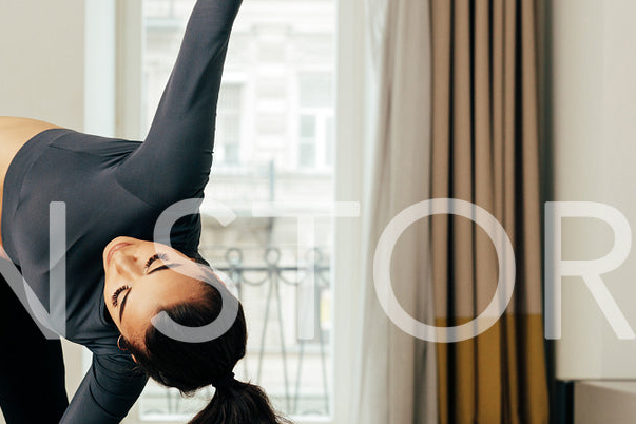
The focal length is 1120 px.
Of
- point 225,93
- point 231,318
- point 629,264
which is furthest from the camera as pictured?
point 225,93

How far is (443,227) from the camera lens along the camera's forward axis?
4.00 metres

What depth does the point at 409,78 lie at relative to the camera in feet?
13.2

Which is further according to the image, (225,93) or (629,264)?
(225,93)

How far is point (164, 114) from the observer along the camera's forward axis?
1.36 metres

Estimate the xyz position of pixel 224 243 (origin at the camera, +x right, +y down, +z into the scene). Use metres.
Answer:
(-0.37, 0.12, 4.44)

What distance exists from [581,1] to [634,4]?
0.69 ft

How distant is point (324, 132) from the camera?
451 centimetres

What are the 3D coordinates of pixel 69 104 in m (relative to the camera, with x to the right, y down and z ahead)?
(-0.86, -0.37, 3.84)

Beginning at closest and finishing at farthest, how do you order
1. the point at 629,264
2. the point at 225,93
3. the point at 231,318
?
the point at 231,318
the point at 629,264
the point at 225,93

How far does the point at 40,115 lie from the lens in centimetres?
382

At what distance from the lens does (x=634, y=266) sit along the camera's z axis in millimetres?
3742

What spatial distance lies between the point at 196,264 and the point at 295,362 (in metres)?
3.14

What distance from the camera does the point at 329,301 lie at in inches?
176

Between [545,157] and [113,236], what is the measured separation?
119 inches

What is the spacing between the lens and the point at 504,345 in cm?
404

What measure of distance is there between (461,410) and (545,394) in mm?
300

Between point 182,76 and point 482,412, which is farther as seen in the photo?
point 482,412

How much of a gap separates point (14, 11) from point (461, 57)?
5.11 feet

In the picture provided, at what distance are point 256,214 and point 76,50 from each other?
102 centimetres

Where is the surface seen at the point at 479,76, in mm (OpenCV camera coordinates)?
(543, -462, 4039)

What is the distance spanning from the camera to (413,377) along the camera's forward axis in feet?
13.1
